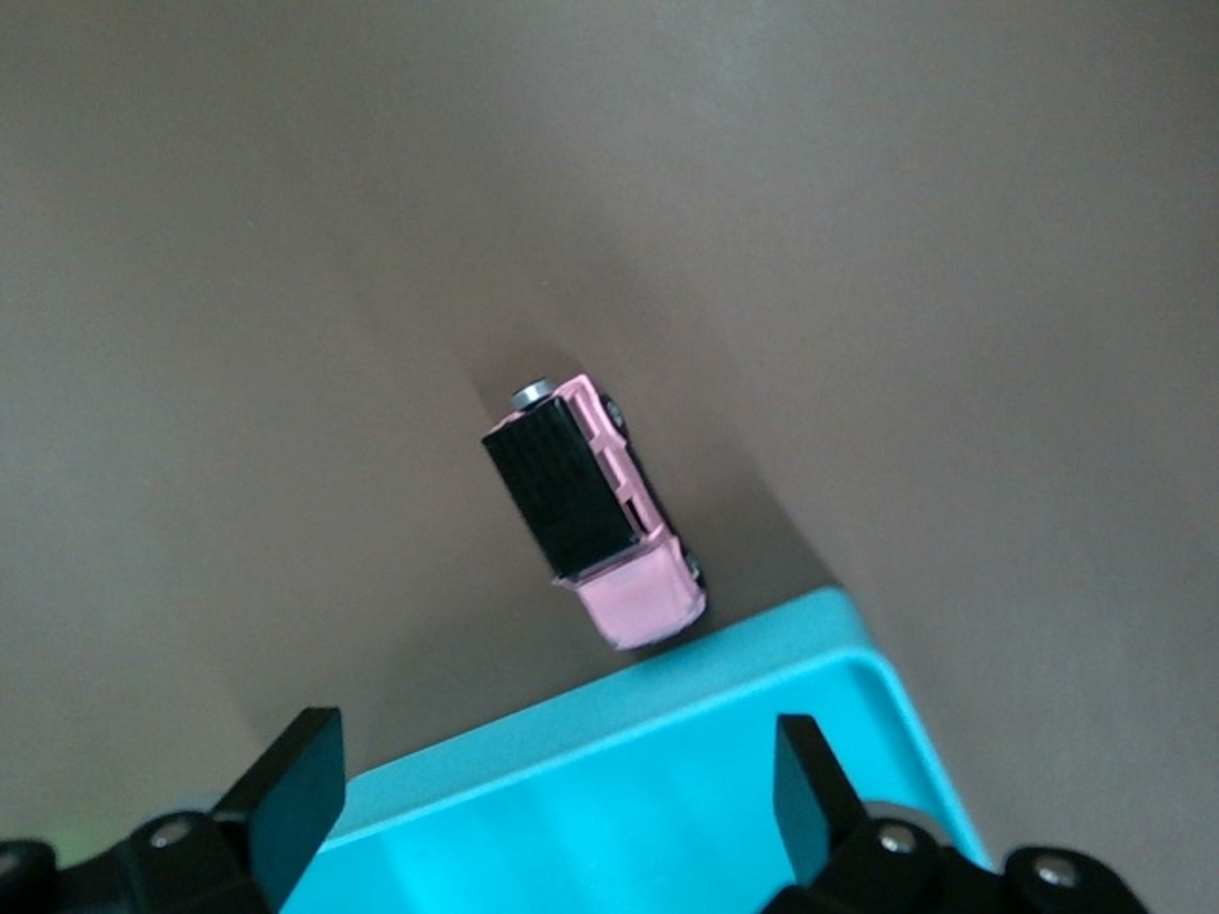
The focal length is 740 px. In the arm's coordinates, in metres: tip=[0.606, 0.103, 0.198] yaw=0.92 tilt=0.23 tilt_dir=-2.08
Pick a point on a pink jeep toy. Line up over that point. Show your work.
Pink jeep toy: at (560, 452)
Where the gripper would land: (675, 536)
Offset right in the picture ≈ -0.046 m
Offset up in the picture ≈ 0.040 m
Picture right, in the arm's axes = (cos(yaw), sin(yaw)) = (cos(0.92), sin(0.92)) = (0.606, 0.796)
Picture up, in the arm's axes = (-sin(yaw), cos(yaw)) = (-0.796, 0.606)
Move = offset right × picture right + offset up × picture up = -0.046 × (0.606, 0.796) + 0.040 × (-0.796, 0.606) = (-0.060, -0.012) m
Goal = tip + move = (0.606, 0.103) + (-0.060, -0.012) = (0.546, 0.091) m
Distance to move = √((-0.060)² + (-0.012)²) = 0.061 m
Lined up to begin with (within 0.02 m)? 0.061 ≥ 0.02, so no
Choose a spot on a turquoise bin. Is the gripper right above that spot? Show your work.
Turquoise bin: at (616, 798)
Where the gripper would land: (675, 536)
Offset right in the picture ≈ -0.033 m
Offset up in the picture ≈ -0.146 m
Picture right, in the arm's axes = (cos(yaw), sin(yaw)) = (cos(0.92), sin(0.92)) = (0.606, 0.796)
Picture up, in the arm's axes = (-sin(yaw), cos(yaw)) = (-0.796, 0.606)
Move = offset right × picture right + offset up × picture up = -0.033 × (0.606, 0.796) + (-0.146) × (-0.796, 0.606) = (0.096, -0.115) m
Goal = tip + move = (0.606, 0.103) + (0.096, -0.115) = (0.702, -0.012) m
Distance to move = √(0.096² + (-0.115)²) = 0.150 m
Lined up (within 0.02 m)? 0.150 ≥ 0.02, so no
